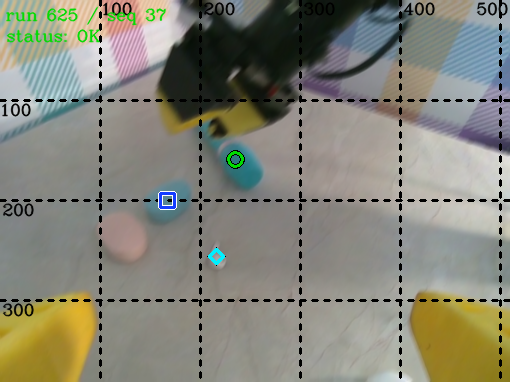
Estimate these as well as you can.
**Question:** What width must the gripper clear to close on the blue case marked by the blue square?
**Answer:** Looks like 0.057 metres.

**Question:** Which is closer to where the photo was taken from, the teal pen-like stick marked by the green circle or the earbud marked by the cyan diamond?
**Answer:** The earbud, it seems.

